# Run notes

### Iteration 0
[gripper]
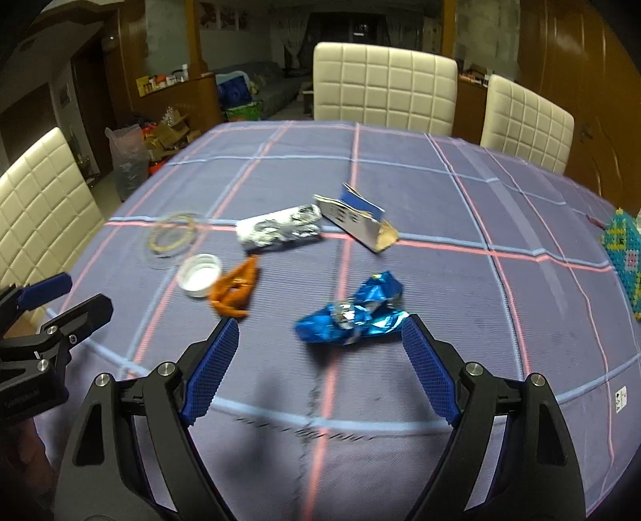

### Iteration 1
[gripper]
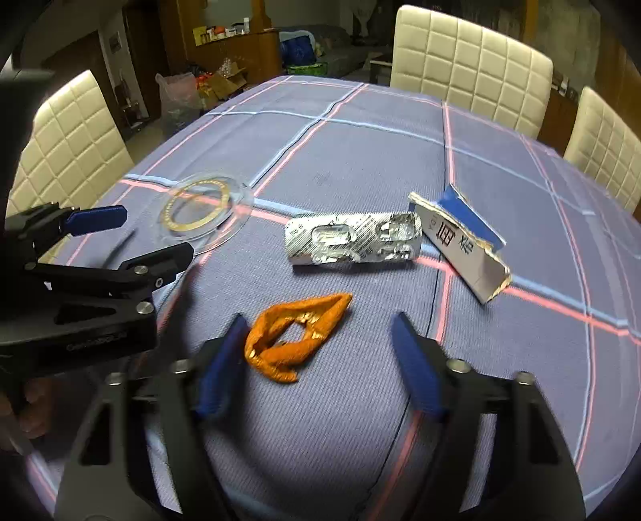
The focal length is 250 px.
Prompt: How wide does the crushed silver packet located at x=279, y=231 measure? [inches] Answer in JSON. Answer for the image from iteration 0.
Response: {"estimate_in": 1.1}

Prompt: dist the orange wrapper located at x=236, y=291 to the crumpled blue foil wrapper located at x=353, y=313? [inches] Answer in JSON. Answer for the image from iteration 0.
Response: {"estimate_in": 3.6}

